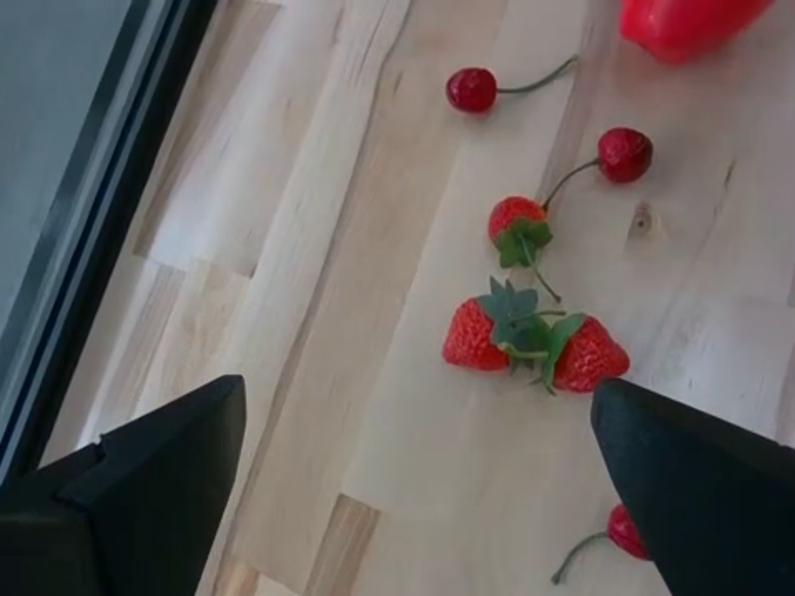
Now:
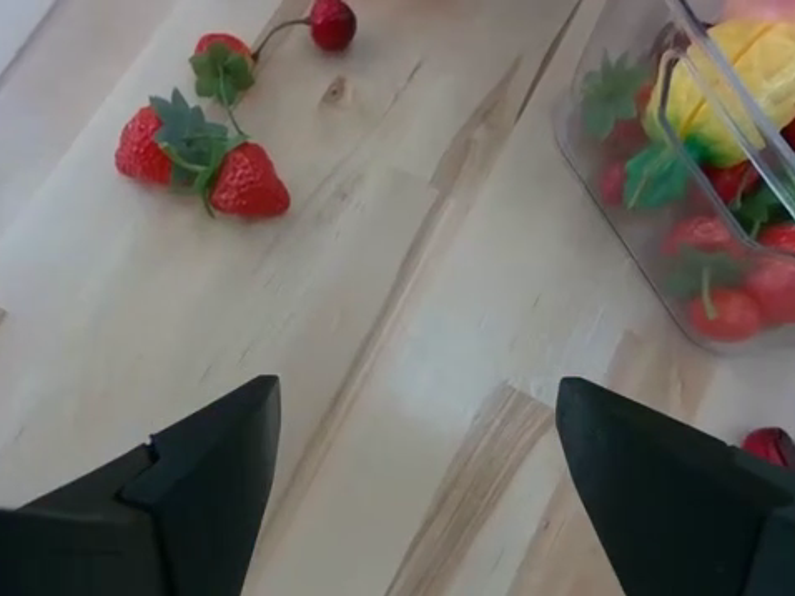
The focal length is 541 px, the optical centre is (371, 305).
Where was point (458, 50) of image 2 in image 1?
[778, 135]
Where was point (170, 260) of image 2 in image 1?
[517, 440]
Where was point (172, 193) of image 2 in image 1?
[505, 376]
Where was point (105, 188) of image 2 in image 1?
[438, 379]
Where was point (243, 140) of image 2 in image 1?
[576, 317]
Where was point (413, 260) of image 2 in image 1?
[793, 399]
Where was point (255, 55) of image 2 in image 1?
[545, 206]
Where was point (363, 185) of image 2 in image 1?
[705, 322]
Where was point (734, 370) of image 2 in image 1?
out of view
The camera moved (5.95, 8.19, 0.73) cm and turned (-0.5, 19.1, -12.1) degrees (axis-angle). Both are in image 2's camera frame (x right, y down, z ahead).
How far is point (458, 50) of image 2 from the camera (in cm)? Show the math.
Same point in image 1: (778, 135)
Lens distortion: small
With the camera's turn undone = (778, 135) rotated by (0.5, -19.1, 12.1) degrees = (568, 216)
Disparity in y = 216 − 50 = 166 px
Pixels from centre = 216 − 305 = -89 px
Depth = (focal length × move down − pixels from centre × move ahead) / disparity = (541 × 8.19 − (-89) × 0.73) / 166 = (4430.79 − (-64.97)) / 166 = 4495.76 / 166 = 27.1 cm
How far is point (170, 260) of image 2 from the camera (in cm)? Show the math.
Same point in image 1: (517, 440)
Lens distortion: small
With the camera's turn undone = (517, 440) rotated by (0.5, -19.1, 12.1) degrees = (304, 440)
Disparity in y = 440 − 260 = 180 px
Pixels from centre = 440 − 305 = 135 px
Depth = (focal length × move down − pixels from centre × move ahead) / disparity = (541 × 8.19 − 135 × 0.73) / 180 = (4430.79 − 98.55) / 180 = 4332.24 / 180 = 24.1 cm
